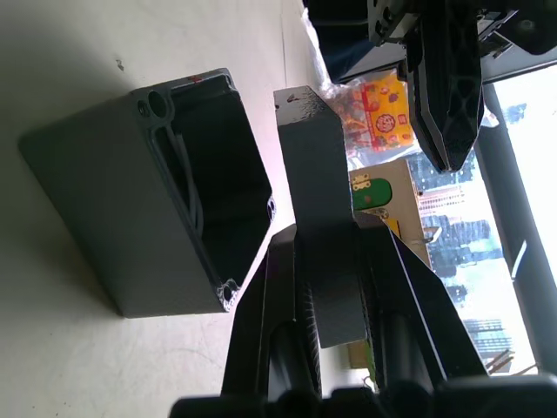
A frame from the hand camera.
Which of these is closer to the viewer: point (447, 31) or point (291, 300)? point (291, 300)
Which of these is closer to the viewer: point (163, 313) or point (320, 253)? point (320, 253)
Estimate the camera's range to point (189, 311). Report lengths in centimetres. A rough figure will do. 11 centimetres
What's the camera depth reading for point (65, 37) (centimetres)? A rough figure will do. 11 centimetres
